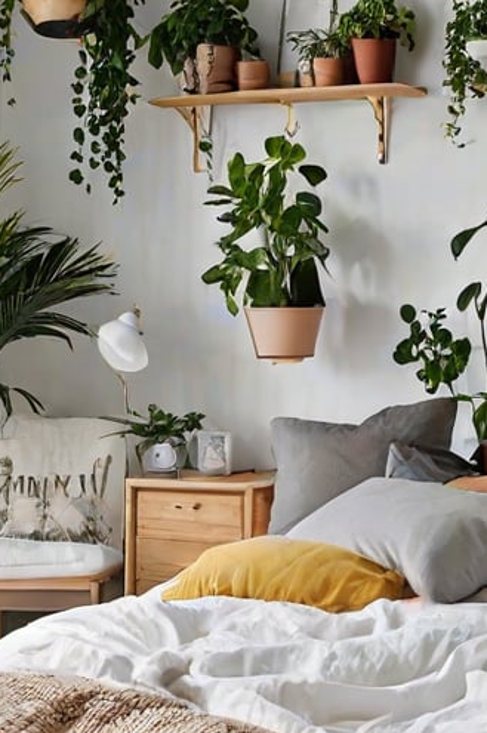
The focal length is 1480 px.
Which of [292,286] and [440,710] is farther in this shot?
[292,286]

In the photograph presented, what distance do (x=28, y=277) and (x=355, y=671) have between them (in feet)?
7.52

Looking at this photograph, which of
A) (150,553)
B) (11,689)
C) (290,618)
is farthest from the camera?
(150,553)

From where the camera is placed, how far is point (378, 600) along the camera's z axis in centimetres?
320

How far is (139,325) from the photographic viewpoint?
4911 millimetres

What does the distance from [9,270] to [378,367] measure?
118 centimetres

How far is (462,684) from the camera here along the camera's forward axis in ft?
8.35

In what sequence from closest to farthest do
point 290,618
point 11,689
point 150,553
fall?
point 11,689 → point 290,618 → point 150,553

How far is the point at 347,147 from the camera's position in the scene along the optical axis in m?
4.67

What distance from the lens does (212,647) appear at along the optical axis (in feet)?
9.26

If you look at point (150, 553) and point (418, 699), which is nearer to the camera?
point (418, 699)

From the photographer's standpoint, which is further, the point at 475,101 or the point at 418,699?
the point at 475,101

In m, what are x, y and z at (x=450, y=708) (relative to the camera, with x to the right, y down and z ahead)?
(0.34, 0.56, 2.40)

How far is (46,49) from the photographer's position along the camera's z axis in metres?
5.06

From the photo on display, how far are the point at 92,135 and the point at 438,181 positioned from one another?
1.15 meters

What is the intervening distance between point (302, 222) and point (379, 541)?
5.11ft

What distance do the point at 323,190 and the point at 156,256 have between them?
615mm

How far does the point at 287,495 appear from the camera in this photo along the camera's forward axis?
407 cm

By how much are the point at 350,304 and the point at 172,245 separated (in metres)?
0.65

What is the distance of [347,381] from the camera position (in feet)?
15.3

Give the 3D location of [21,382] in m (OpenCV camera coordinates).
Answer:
(-0.76, 0.06, 5.09)

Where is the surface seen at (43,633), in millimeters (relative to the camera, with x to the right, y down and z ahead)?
(-403, 537, 2977)

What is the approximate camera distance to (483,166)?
4486mm
